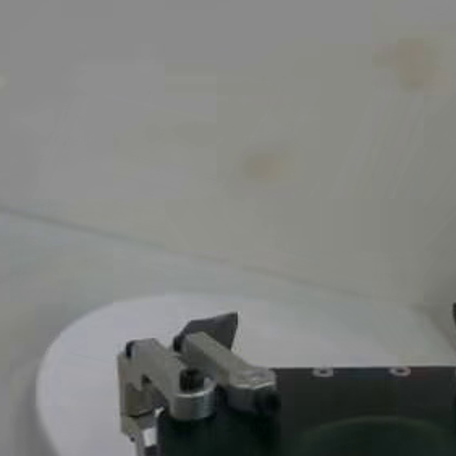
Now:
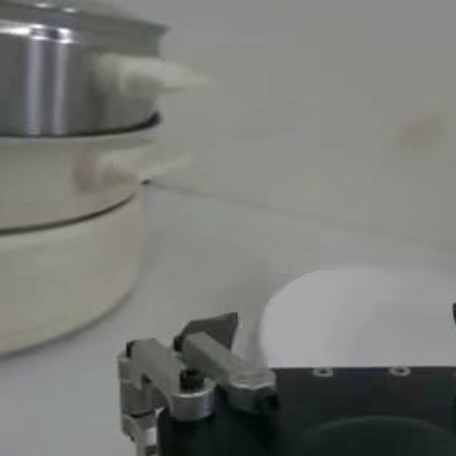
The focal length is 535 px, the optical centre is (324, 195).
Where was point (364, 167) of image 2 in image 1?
[202, 193]
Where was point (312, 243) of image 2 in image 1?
[138, 270]
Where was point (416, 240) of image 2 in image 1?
[252, 270]
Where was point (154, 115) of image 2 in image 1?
out of view
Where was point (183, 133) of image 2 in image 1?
[0, 143]
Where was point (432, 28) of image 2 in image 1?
[277, 60]
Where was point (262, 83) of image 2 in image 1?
[97, 97]
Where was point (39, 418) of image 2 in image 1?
out of view
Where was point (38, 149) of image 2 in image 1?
out of view
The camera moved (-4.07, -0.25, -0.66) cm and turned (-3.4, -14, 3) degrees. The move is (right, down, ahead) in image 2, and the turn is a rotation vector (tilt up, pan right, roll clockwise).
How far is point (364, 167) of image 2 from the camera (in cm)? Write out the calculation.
Match in image 1: (202, 193)
Lens distortion: small
Without the rotation = (202, 193) rotated by (3.4, 14, -3) degrees = (334, 164)
Shift in x = 334 - 364 = -30 px
Pixels from centre = 334 - 324 = 10 px
Depth = (focal length · move right - pixels from centre · move ahead) / shift = (535 · (-4.07) - 10 · (-0.66)) / (-30) = (-2177.45 - (-6.6)) / (-30) = -2170.85 / (-30) = 72.4 cm
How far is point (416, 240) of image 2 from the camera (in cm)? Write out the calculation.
Match in image 1: (252, 270)
Lens distortion: small
Without the rotation = (252, 270) rotated by (3.4, 14, -3) degrees = (387, 238)
Shift in x = 387 - 416 = -29 px
Pixels from centre = 387 - 324 = 63 px
Depth = (focal length · move right - pixels from centre · move ahead) / shift = (535 · (-4.07) - 63 · (-0.66)) / (-29) = (-2177.45 - (-41.58)) / (-29) = -2135.87 / (-29) = 73.7 cm
